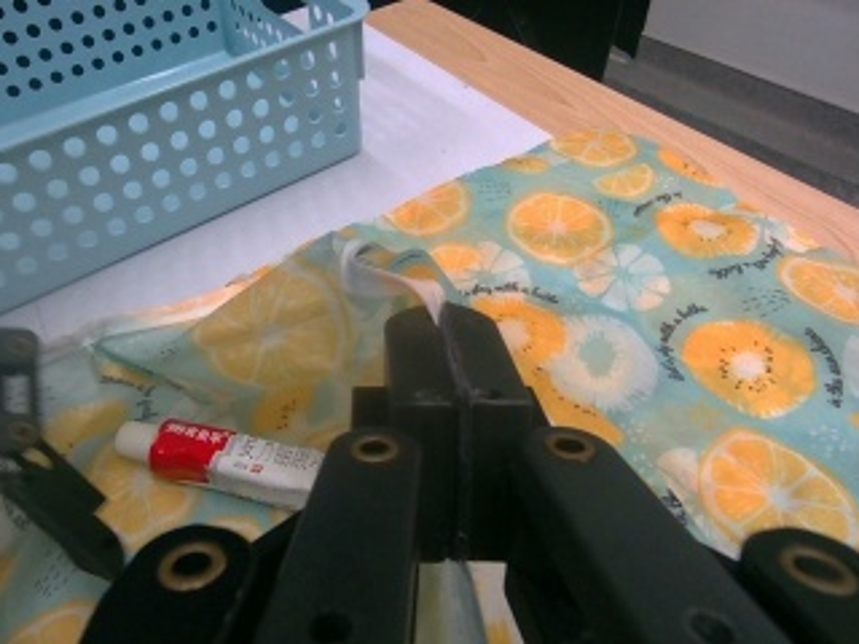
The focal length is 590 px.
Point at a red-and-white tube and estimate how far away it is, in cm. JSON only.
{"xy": [205, 454], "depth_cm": 20.7}
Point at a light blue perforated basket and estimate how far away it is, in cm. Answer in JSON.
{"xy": [84, 170], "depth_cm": 26.2}
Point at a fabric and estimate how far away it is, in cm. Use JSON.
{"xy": [710, 344], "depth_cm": 24.0}
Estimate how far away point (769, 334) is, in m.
0.239
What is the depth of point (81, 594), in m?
0.197
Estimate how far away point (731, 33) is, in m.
1.429
